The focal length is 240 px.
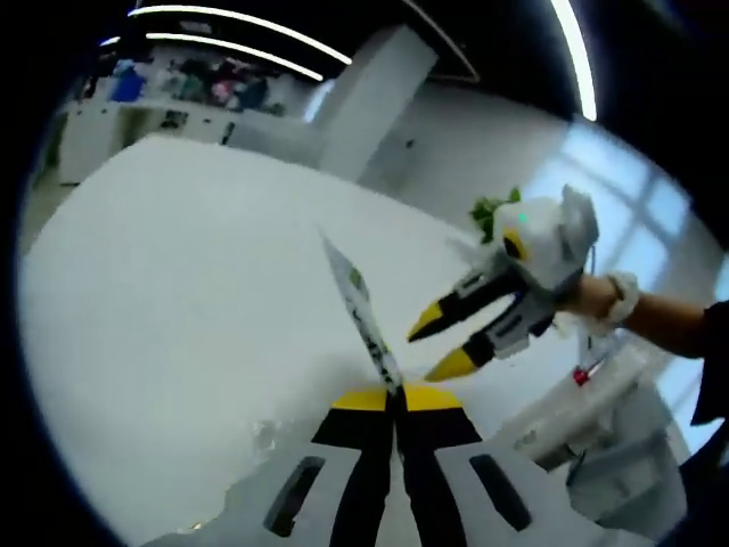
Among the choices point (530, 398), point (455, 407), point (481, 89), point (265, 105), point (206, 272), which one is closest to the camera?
point (455, 407)

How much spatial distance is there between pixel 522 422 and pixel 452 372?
0.097m

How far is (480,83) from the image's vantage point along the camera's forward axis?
221.7cm

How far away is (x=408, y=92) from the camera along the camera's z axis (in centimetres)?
215.6

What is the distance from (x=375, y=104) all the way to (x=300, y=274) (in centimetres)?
262.8

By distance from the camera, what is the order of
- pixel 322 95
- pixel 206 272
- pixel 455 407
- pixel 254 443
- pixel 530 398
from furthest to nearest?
pixel 322 95 > pixel 530 398 > pixel 206 272 > pixel 254 443 > pixel 455 407

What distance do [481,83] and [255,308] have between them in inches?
139.84

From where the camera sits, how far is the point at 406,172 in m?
2.915

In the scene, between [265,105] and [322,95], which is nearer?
[265,105]

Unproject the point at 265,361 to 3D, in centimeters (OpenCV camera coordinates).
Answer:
(-10.4, 6.9, 18.0)

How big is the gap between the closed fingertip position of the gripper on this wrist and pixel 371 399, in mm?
32

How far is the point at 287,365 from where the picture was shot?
190 millimetres

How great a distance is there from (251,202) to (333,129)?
7.460 ft

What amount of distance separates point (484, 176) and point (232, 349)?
106.96 inches

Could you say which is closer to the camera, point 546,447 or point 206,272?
point 546,447

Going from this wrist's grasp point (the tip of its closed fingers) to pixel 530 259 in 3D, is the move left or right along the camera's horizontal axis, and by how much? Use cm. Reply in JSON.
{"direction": "right", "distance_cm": 10.0}

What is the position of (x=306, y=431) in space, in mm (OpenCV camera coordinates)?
(-61, 113, 149)

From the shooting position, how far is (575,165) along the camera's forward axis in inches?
65.77

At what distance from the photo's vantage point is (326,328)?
253 mm

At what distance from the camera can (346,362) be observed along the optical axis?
8.97 inches

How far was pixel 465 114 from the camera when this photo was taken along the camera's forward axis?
7.795ft

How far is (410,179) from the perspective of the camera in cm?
288.5

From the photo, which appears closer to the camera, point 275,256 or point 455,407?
point 455,407

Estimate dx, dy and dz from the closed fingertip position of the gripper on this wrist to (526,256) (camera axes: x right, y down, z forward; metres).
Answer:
(0.098, -0.067, 0.021)

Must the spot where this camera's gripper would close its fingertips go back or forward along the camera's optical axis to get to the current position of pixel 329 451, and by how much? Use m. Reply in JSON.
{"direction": "back", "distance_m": 0.067}

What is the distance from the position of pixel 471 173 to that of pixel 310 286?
2.625 m

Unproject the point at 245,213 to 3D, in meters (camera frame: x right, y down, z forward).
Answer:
(-0.243, -0.114, 0.351)
